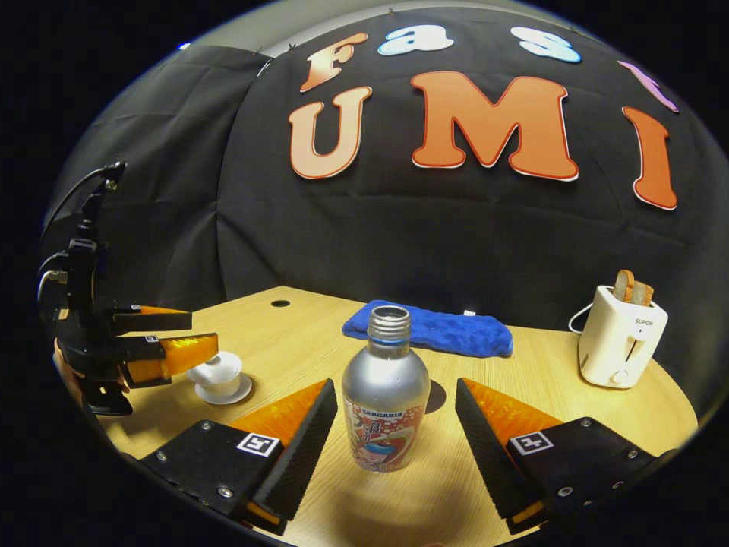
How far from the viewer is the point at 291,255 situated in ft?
2.169

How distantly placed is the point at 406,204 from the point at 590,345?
0.433 metres

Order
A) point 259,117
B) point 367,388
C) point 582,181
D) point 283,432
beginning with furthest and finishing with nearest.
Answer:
point 259,117 → point 582,181 → point 367,388 → point 283,432

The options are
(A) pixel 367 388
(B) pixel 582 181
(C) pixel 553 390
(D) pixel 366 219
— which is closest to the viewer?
(A) pixel 367 388

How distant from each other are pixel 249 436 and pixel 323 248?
0.551 meters

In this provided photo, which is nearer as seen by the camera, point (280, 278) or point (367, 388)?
point (367, 388)

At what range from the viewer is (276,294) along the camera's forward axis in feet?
2.049

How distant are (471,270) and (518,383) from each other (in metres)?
0.253

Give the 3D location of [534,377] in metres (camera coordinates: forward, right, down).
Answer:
(0.248, 0.233, 0.166)

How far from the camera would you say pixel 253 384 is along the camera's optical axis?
0.267m

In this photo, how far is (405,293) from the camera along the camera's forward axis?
513 millimetres

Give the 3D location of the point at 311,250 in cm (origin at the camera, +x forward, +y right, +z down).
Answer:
(61.9, -13.8, -6.8)

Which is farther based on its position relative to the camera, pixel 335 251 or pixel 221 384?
pixel 335 251

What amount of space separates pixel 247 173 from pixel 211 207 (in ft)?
0.547

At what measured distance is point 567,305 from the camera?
1.109 ft

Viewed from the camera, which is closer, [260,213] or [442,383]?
[442,383]

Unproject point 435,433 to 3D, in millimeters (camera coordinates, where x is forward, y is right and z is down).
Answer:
(187, 66, 183)

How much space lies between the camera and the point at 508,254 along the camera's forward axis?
0.381 metres

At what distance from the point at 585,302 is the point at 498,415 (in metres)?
0.423

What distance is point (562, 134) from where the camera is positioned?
0.246 m

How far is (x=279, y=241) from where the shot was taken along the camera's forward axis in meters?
0.666

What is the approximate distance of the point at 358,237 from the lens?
0.537m

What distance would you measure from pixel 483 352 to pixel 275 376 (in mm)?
306
